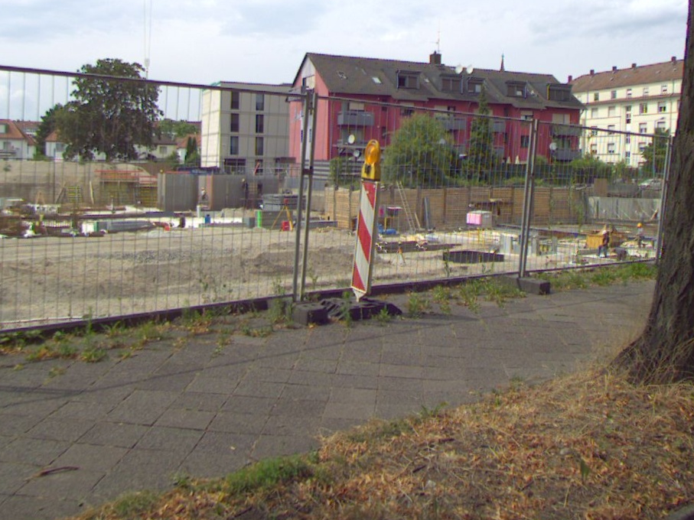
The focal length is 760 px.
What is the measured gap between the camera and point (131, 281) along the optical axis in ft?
89.5

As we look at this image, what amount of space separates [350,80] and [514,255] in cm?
3817

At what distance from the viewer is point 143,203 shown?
69.3 metres

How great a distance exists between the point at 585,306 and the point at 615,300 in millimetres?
569

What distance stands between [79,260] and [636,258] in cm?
2901

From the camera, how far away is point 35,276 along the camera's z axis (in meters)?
25.9

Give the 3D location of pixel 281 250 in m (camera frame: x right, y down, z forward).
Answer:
(-2.92, -0.43, 33.74)

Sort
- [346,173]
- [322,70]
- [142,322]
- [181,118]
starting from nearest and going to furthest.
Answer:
[181,118] < [142,322] < [346,173] < [322,70]

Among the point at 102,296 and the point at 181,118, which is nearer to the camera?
the point at 181,118

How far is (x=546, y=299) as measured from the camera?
846 cm

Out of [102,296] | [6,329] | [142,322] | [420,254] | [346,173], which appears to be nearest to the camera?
[6,329]

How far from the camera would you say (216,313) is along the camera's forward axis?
77.8ft

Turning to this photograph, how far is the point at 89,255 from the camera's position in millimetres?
29155

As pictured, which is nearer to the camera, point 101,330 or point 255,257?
point 101,330

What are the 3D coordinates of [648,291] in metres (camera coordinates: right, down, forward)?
(1.99, 0.19, 5.14)

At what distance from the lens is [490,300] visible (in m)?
8.26

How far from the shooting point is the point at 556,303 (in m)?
8.22

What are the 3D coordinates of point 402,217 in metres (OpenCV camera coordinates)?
(4.15, -3.16, 57.36)

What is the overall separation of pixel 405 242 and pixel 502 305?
39.5 m

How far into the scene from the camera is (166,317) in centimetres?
2263

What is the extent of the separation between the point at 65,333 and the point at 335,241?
1744cm

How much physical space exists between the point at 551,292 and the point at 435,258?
102 feet

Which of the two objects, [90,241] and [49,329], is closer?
[49,329]
